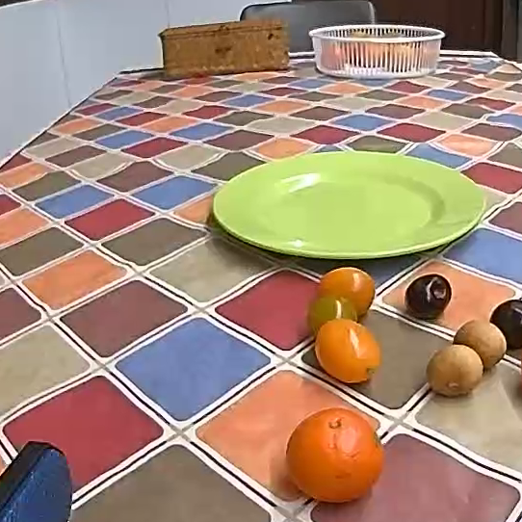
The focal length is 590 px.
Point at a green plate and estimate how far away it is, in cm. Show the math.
Position in the image: (339, 204)
Edge pixels: (215, 199), (483, 211)
Apparent span = sqrt((483 - 215)^2 + (211 - 199)^2) = 268 px
Real span: about 21.8 cm
Depth = focal length * real span / apparent span = 590 * 21.8 / 268 = 48.0 cm
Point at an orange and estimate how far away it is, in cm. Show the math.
Position in the image: (333, 452)
Edge pixels: (286, 454), (382, 454)
Apparent span = 382 - 286 = 96 px
Real span: about 3.9 cm
Depth = focal length * real span / apparent span = 590 * 3.9 / 96 = 24.0 cm
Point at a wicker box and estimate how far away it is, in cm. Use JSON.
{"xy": [243, 43], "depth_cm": 110.0}
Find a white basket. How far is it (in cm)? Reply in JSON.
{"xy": [345, 48], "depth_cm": 102.3}
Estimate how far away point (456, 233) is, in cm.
41.1
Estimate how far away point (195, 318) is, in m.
0.368
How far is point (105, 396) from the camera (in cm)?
30.2
